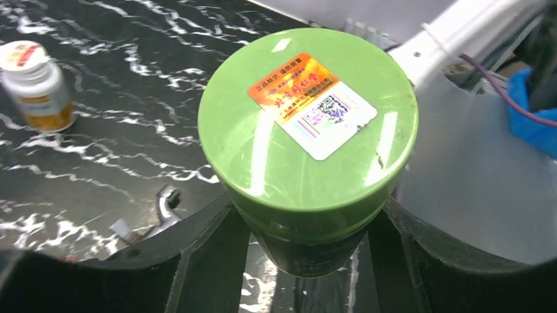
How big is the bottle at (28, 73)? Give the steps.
Actual size ~ 10.8 cm
Edges: (9, 43), (64, 128)
Apparent size = sqrt((64 - 9)**2 + (128 - 43)**2) = 101 px
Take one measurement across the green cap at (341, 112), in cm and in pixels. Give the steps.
Actual size ~ 4.7 cm
Edges: (225, 185), (404, 74)
Apparent size = sqrt((404 - 225)**2 + (185 - 74)**2) = 211 px
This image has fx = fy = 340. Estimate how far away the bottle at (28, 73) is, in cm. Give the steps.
Depth = focal length * actual size / apparent size = 340 * 10.8 / 101 = 36.4 cm
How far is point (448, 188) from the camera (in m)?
0.593
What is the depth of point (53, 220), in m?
0.364
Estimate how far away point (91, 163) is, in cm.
40.6
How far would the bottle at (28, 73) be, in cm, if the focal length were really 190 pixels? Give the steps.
Depth = focal length * actual size / apparent size = 190 * 10.8 / 101 = 20.3 cm
